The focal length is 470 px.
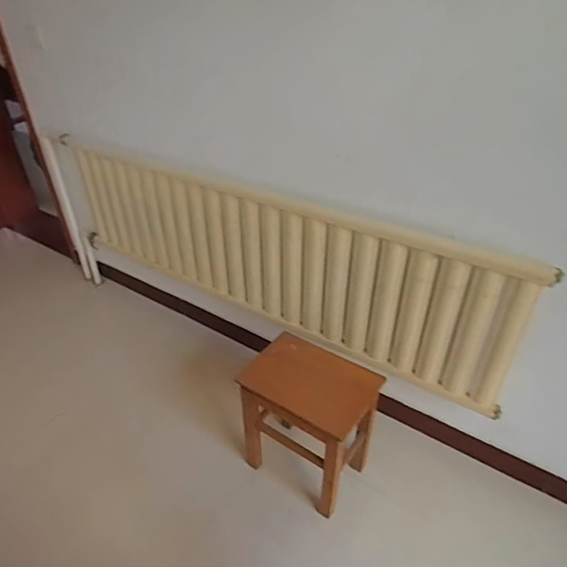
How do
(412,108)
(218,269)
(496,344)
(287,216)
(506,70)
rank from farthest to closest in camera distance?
(218,269) > (287,216) > (496,344) > (412,108) > (506,70)

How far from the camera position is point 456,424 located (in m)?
1.59

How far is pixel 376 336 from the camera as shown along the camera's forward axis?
5.022 feet

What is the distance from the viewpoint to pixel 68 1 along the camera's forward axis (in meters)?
1.57

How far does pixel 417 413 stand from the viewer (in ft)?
5.39

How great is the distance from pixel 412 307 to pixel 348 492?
730 millimetres

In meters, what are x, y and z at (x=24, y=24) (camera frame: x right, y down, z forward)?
(-0.999, -0.995, 1.766)

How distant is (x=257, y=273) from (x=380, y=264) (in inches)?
18.53

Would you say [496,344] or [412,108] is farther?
[496,344]

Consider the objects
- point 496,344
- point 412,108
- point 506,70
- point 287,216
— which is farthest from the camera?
point 287,216

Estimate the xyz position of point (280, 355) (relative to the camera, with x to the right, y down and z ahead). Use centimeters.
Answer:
(-1.4, 22.2, 143.6)

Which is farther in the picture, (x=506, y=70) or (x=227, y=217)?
(x=227, y=217)

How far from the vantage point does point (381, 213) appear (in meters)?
1.34

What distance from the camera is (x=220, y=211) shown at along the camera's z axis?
5.344 feet

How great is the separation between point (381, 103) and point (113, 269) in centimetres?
159.8

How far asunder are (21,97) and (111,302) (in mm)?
1010

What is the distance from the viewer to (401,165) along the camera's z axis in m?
1.25

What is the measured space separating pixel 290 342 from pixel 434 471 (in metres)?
0.76

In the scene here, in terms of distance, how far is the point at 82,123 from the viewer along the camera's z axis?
1.83 m

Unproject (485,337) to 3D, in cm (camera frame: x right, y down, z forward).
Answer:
(54.6, 15.1, 132.6)

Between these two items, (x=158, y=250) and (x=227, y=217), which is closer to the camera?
(x=227, y=217)

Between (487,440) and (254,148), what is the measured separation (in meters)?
1.21

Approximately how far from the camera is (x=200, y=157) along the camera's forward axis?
61.68 inches
